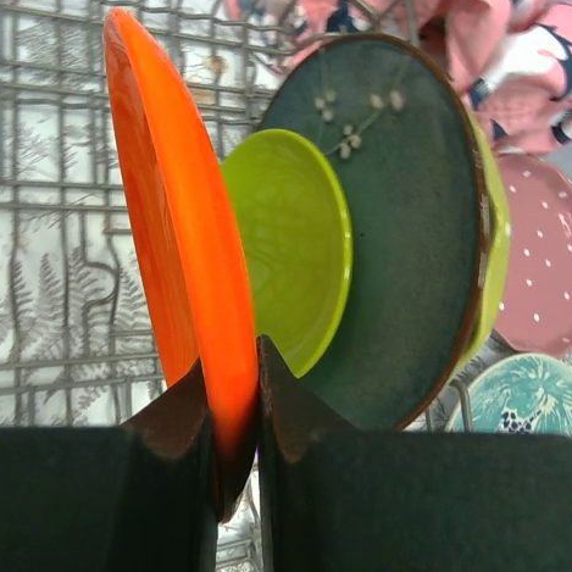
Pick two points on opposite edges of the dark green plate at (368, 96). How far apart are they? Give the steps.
Real size ~ 18.0 cm
Edge pixels: (353, 36), (415, 416)
Size in pixels = sqrt((415 - 353)**2 + (416 - 36)**2) = 385 px
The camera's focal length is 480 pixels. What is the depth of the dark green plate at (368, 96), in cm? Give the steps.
Distance = focal length * real size / size in pixels = 480 * 18.0 / 385 = 22.4 cm
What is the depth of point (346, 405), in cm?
24.1
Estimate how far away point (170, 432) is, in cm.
7.6
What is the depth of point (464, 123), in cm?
18.6
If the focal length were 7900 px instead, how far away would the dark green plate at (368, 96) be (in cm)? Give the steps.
Distance = focal length * real size / size in pixels = 7900 * 18.0 / 385 = 369.4 cm
